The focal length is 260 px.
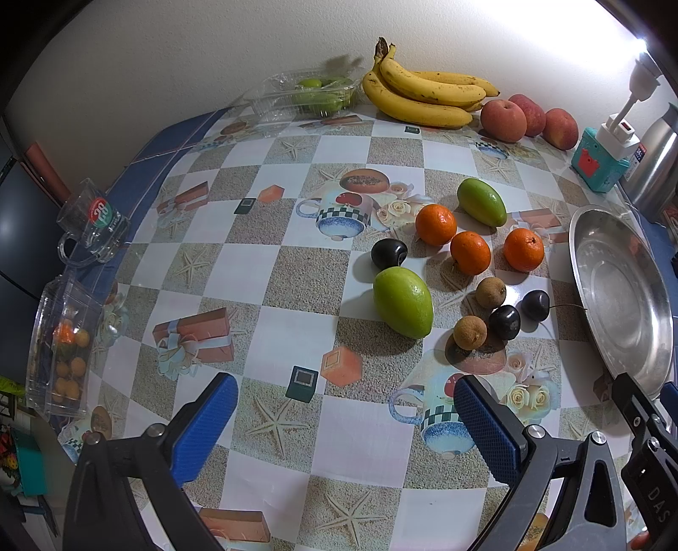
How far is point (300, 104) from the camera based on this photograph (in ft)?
1.034

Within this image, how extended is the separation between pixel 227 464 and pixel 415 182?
318 millimetres

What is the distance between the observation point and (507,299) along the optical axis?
19.1cm

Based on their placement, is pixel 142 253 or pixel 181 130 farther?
pixel 181 130

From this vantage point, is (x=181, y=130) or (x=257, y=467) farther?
(x=181, y=130)

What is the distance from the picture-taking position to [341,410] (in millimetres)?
170

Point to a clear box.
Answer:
(59,348)

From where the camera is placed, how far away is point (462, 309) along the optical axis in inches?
7.57

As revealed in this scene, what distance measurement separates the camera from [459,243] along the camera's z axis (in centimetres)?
18.2

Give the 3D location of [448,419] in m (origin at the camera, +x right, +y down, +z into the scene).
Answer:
(0.073, 0.085, 0.158)

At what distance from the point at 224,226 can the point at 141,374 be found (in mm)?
180

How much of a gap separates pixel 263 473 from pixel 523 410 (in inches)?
7.95

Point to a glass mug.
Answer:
(91, 223)

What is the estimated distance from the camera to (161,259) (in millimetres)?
248

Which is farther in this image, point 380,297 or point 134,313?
point 134,313

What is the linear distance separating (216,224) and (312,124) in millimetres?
208

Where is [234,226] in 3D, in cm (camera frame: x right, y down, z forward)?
(-11.6, -7.7, 25.2)

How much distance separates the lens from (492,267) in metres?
0.205

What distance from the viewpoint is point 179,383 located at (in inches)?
7.39
